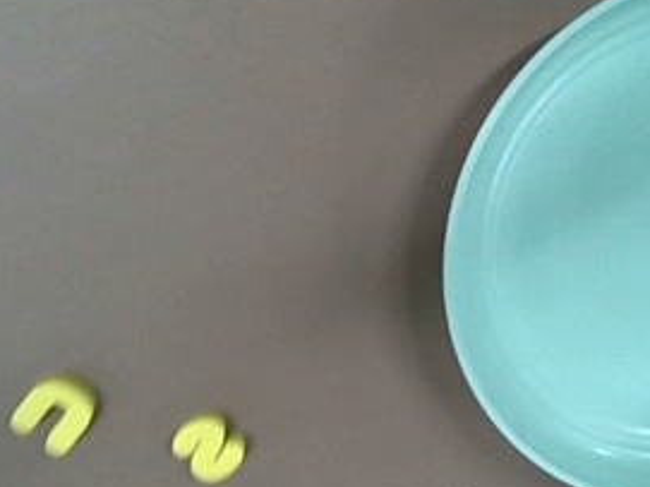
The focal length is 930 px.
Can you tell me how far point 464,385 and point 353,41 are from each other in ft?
0.435

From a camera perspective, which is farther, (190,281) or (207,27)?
(190,281)

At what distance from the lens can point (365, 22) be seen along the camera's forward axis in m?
0.313

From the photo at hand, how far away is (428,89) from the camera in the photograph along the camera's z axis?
0.319m

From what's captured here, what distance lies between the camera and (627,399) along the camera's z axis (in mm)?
345

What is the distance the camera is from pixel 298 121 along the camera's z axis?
0.321 metres

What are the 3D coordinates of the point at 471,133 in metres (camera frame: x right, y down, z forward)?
(0.052, -0.039, 0.324)

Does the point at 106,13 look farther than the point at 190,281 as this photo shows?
No

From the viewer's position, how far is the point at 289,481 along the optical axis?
0.355m

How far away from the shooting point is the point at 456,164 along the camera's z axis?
0.326 meters

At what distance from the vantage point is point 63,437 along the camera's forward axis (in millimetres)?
342

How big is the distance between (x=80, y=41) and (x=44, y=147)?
3.7 centimetres

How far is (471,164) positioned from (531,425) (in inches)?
4.09

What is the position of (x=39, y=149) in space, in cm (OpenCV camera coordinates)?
(-9.5, -3.1, 32.1)

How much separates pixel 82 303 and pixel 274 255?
2.74 inches

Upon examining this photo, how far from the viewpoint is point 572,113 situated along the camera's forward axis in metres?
0.316

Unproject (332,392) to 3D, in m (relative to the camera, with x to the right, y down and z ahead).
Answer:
(0.003, 0.056, 0.347)

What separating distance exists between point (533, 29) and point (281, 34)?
8.6 centimetres

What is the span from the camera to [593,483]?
1.107 feet

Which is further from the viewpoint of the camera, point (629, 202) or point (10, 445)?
point (10, 445)

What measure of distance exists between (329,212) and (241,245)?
3.3 centimetres
